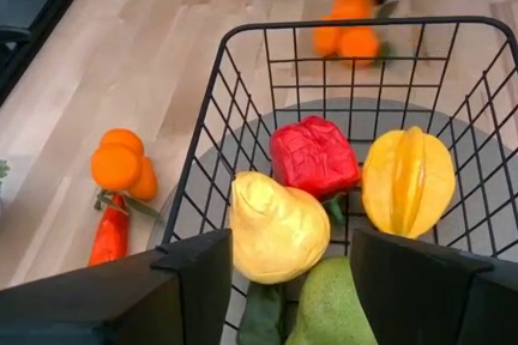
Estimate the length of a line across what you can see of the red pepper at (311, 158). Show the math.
Actual size ≈ 7.1 cm
Edges: (298, 122), (327, 199)
Size in pixels = √((327 − 298)² + (199 − 122)²) = 82 px
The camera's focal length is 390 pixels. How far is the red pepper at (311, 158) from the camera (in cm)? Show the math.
Depth = focal length × actual size / size in pixels = 390 × 7.1 / 82 = 33.8 cm
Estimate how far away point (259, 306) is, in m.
0.276
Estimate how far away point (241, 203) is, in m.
0.241
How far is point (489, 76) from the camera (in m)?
0.431
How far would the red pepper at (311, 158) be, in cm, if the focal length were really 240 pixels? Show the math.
Depth = focal length × actual size / size in pixels = 240 × 7.1 / 82 = 20.8 cm
